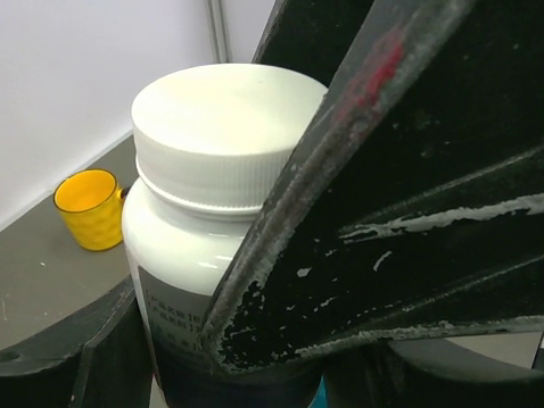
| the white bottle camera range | 3.0in. |
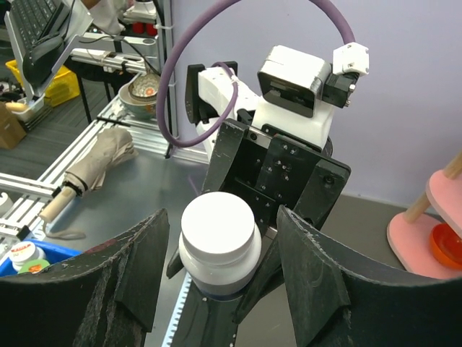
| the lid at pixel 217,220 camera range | 5.8in. |
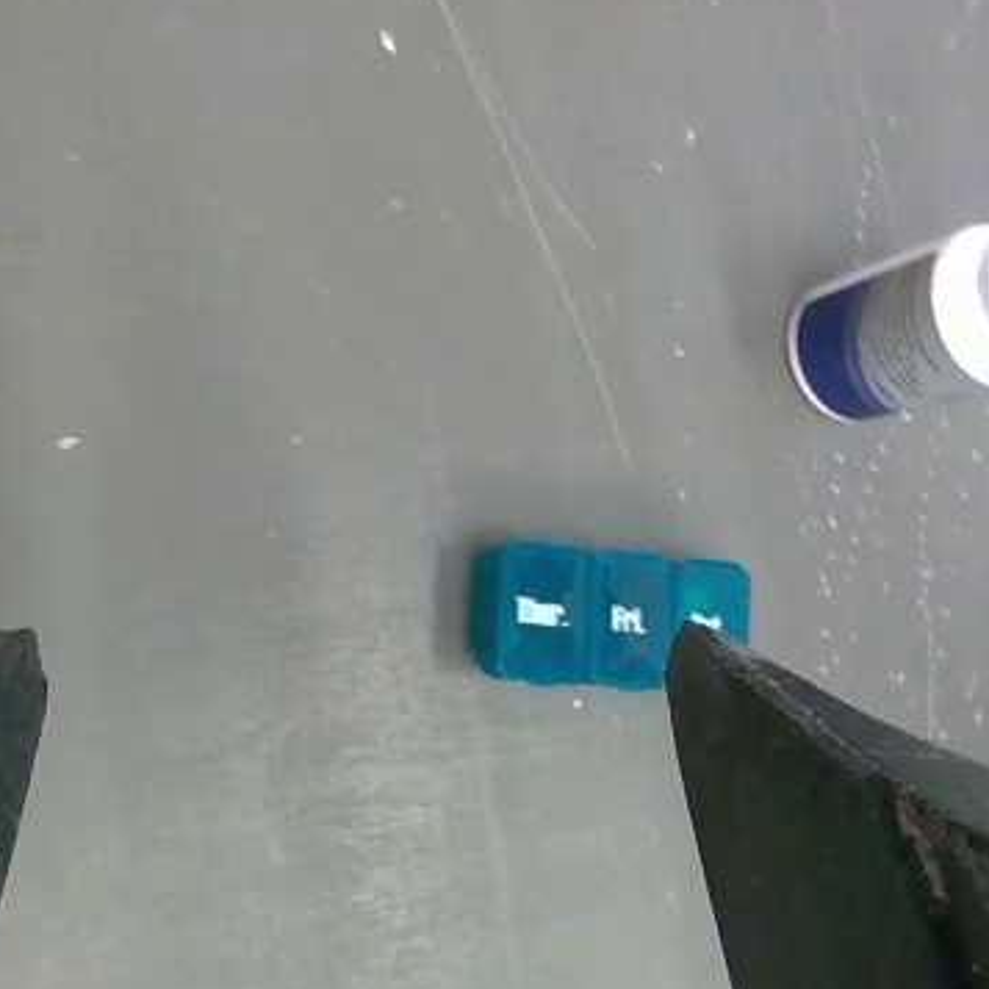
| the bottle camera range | 12.4in. |
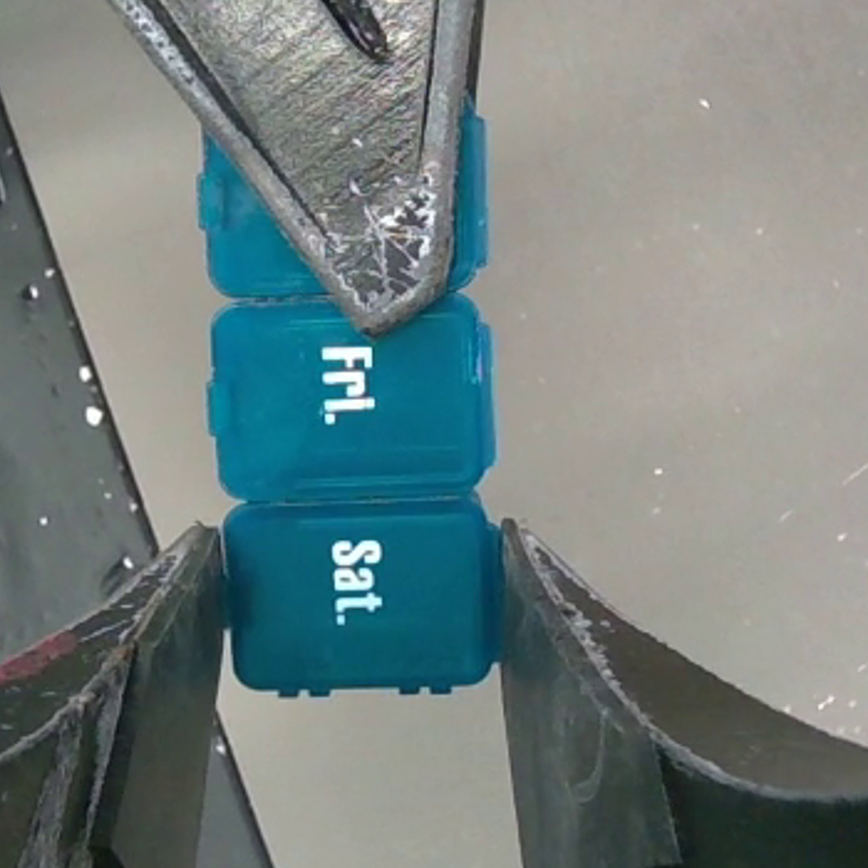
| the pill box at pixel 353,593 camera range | 5.5in. |
